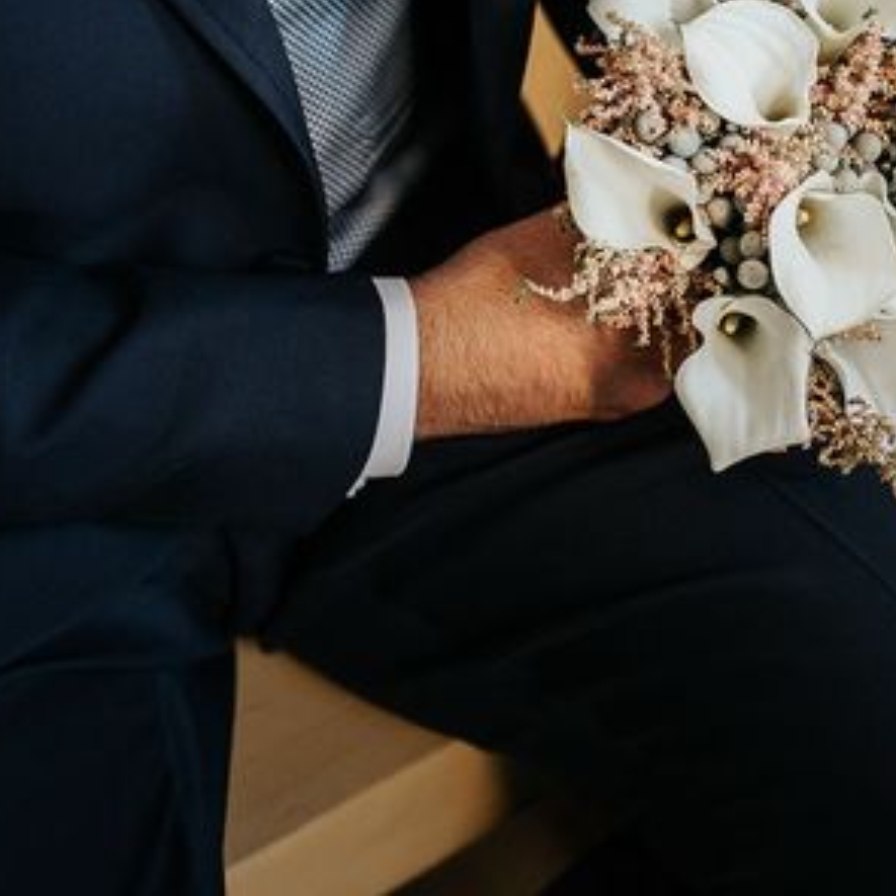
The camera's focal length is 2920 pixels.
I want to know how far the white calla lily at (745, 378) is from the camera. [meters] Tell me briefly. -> 1.191 metres from the camera.
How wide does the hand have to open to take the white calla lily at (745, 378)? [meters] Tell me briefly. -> 0.053 metres
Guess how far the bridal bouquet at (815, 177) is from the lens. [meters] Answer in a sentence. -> The depth is 1.181 metres.
